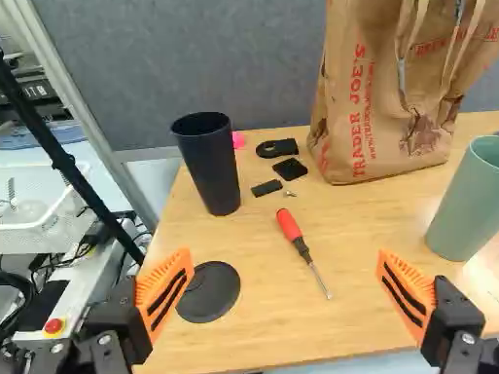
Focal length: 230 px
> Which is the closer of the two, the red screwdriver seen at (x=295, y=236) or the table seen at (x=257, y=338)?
table
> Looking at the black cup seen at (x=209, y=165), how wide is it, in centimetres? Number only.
7.5
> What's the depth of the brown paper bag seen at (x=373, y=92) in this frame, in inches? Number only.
16.8
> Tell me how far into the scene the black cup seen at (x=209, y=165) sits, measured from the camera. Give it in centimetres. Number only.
36.3
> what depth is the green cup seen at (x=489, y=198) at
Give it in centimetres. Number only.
26.4
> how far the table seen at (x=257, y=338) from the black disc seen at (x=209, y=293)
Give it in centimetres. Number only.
9.2
